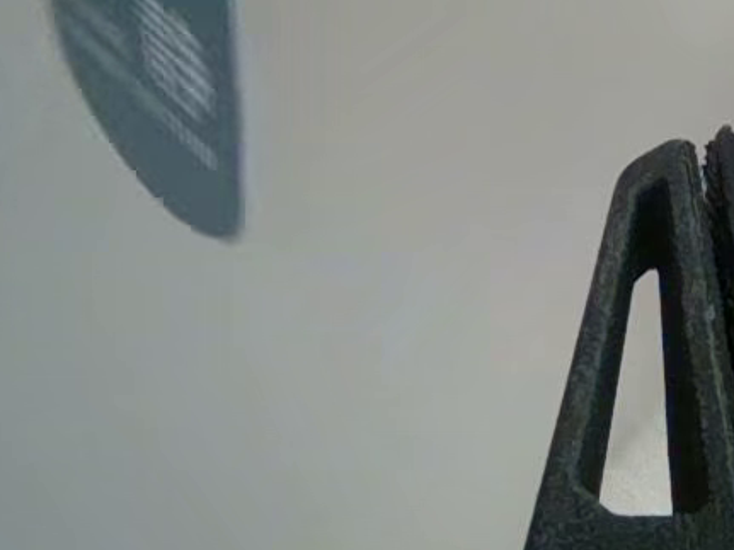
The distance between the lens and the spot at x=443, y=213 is 59.9 centimeters.
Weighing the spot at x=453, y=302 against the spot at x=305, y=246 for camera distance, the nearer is the spot at x=305, y=246.
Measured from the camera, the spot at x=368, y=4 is 46.0 centimeters away.
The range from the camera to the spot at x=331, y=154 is 49.6 centimeters.
